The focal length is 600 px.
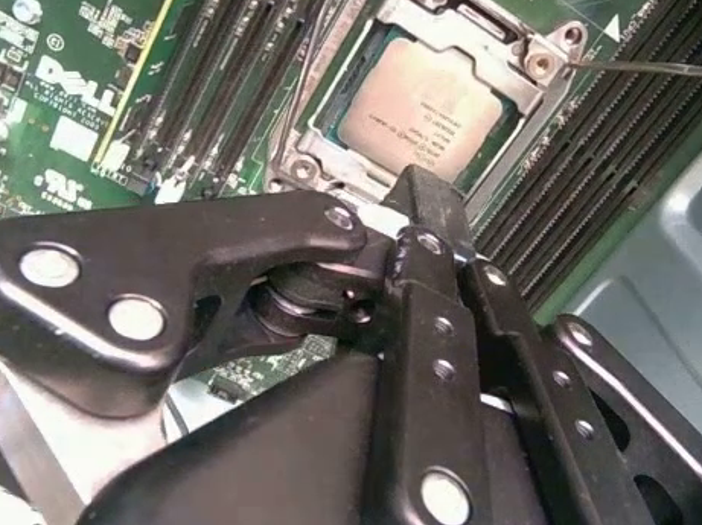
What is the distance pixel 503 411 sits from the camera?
0.302 ft

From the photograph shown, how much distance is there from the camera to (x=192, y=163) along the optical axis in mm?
206

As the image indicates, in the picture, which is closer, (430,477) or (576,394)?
(430,477)

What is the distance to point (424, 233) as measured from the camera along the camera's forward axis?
0.423 ft

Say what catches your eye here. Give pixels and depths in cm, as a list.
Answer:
- cpu (422, 117): 19.4 cm
- thin metal lever (675, 69): 14.1 cm

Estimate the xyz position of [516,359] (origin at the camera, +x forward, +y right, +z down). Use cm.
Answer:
(9.6, 2.7, 1.6)

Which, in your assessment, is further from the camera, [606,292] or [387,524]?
[606,292]

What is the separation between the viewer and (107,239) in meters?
0.08

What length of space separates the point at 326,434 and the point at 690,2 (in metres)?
0.18

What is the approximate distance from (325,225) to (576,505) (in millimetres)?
61

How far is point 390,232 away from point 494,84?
8.4 centimetres

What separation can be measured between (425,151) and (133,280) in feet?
0.46

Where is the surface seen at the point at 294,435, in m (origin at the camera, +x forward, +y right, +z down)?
(0.070, -0.006, 0.020)

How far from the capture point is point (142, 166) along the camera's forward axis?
0.20 meters

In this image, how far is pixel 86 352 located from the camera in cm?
6.5

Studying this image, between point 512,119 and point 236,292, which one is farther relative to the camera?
point 512,119

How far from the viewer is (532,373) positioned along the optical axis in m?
0.09

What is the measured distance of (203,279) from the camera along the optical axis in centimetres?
8.5
